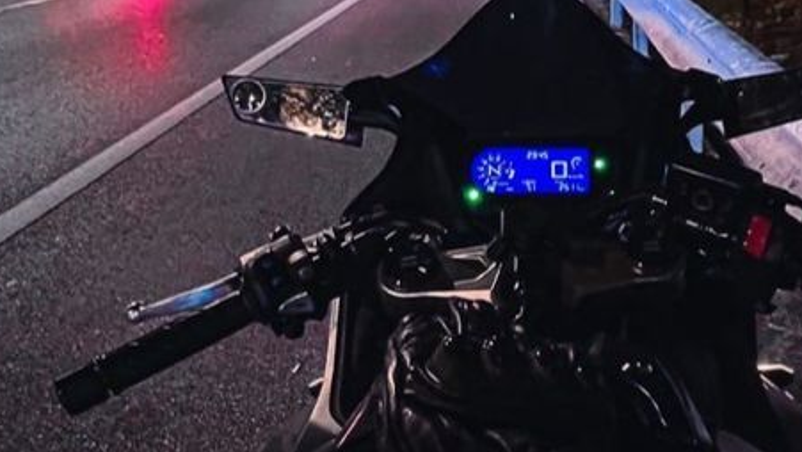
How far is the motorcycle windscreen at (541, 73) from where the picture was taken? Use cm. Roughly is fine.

133

